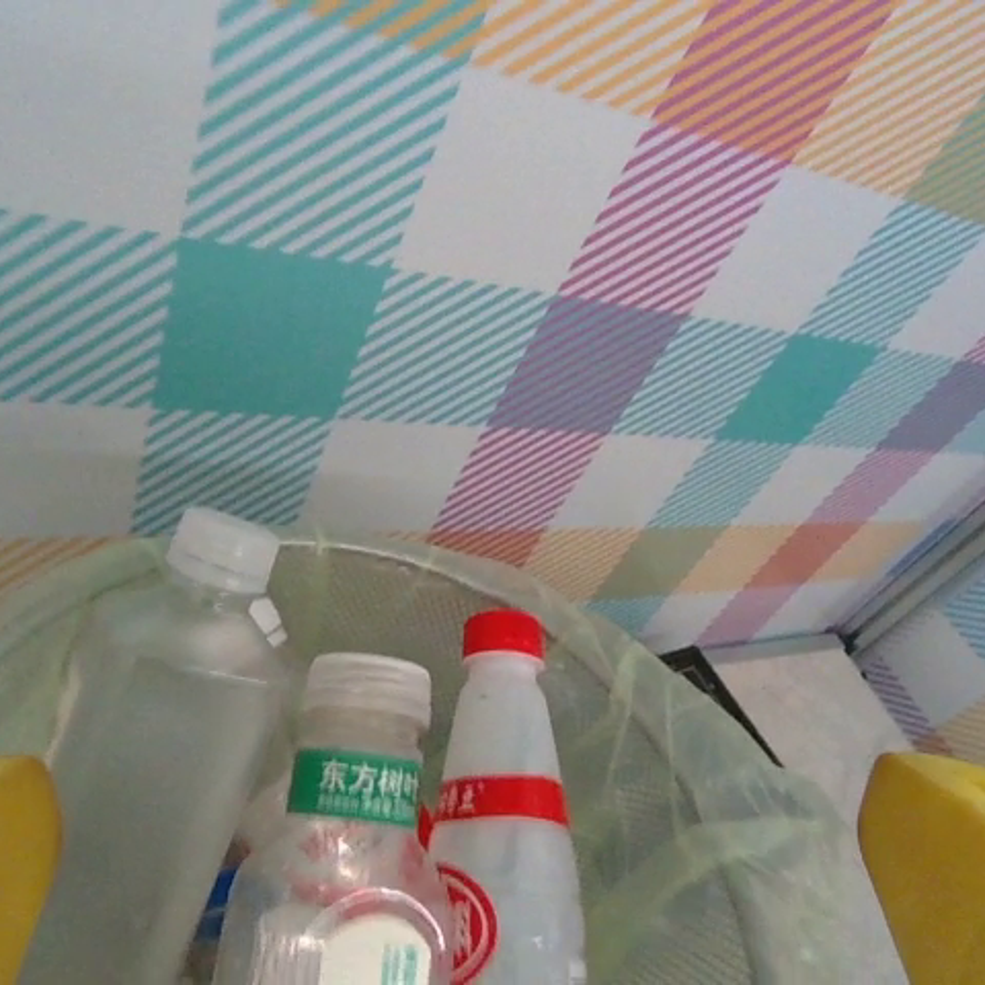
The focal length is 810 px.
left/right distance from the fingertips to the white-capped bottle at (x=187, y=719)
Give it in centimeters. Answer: Left: 7.5 centimeters.
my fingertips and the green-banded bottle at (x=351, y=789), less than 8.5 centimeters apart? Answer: No.
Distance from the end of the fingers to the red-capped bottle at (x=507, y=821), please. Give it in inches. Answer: Approx. 6.8 inches.
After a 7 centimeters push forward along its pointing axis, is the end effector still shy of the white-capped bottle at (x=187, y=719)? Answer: Yes.
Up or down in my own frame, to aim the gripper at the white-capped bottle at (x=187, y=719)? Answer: Down.
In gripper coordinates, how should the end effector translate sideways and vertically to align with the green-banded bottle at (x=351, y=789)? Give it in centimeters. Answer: Left: 2.9 centimeters and down: 10.4 centimeters.
